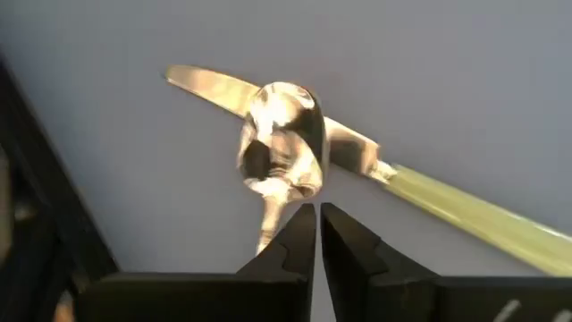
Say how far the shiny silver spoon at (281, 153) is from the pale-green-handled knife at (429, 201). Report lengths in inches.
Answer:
Approx. 3 in
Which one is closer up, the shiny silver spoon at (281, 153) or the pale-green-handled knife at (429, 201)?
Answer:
The shiny silver spoon
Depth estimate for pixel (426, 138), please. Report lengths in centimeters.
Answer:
Approx. 15 cm
